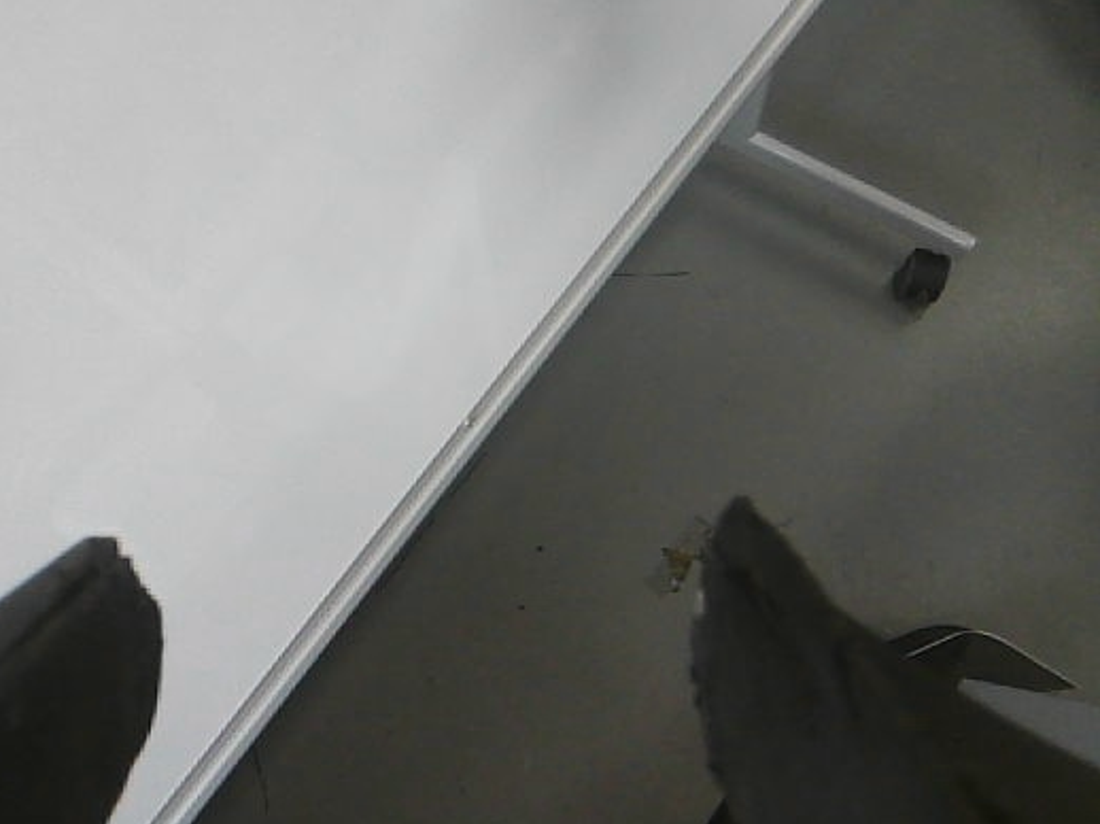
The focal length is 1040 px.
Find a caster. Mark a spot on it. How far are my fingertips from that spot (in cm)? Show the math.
Where the fingertips would meet: at (420, 679), depth ≈ 11.6 cm
Caster: at (916, 277), depth ≈ 112.7 cm
Ahead = object depth - fingertip depth = 112.7 - 11.6 = 101.1 cm
Right of the fingertips ≈ 52.7 cm
Down from the fingertips ≈ -14.5 cm
Total distance = √(ahead² + right² + down²) = √(101.1² + 52.7² + (-14.5)²) = 114.9 cm
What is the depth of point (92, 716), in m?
0.098
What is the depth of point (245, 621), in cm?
43.7
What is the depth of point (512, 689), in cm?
102.3
